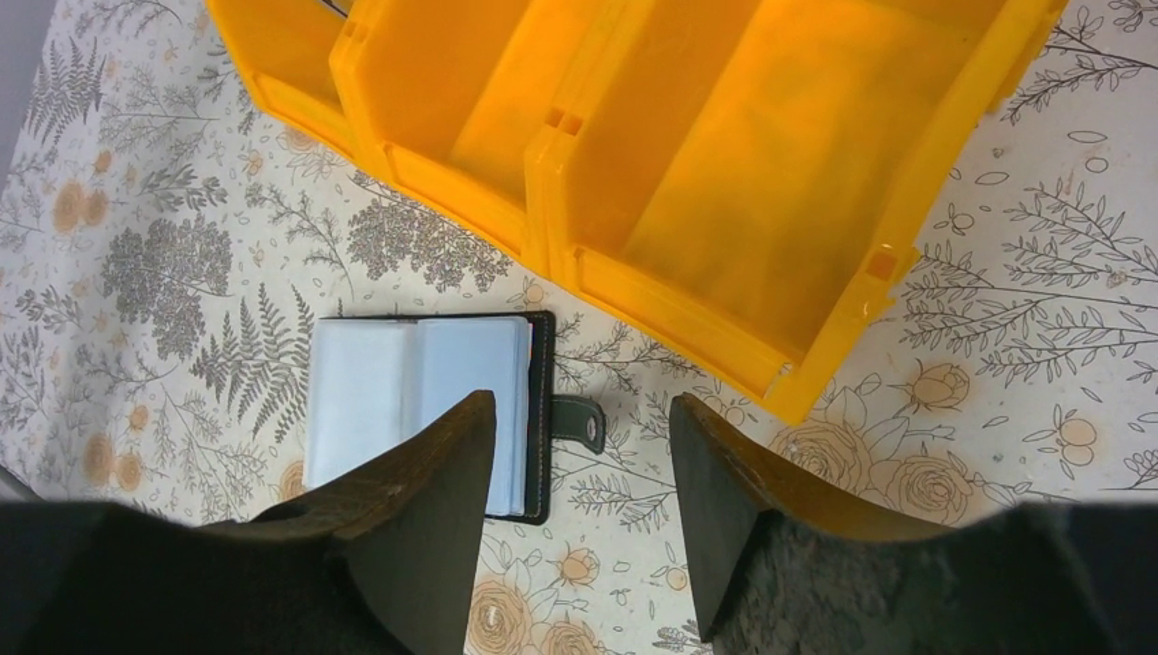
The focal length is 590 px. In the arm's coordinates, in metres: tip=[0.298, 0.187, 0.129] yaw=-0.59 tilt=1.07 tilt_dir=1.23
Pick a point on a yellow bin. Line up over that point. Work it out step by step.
Yellow bin: at (693, 150)
Where the gripper would land: (702, 410)
Error right in the picture ≈ 0.001 m
Error up in the picture ≈ 0.120 m
Picture right, in the arm's axes = (cos(yaw), sin(yaw)) = (cos(-0.59), sin(-0.59)) = (0.831, -0.556)
Picture up, in the arm's axes = (-sin(yaw), cos(yaw)) = (0.556, 0.831)
Move = error right · picture right + error up · picture up = 0.001 · (0.831, -0.556) + 0.120 · (0.556, 0.831) = (0.068, 0.099) m
Goal = tip + move = (0.298, 0.187) + (0.068, 0.099) = (0.366, 0.286) m
Distance to move = √(0.068² + 0.099²) = 0.120 m
Lined up before moving (within 0.02 m)? 0.120 ≥ 0.02, so no
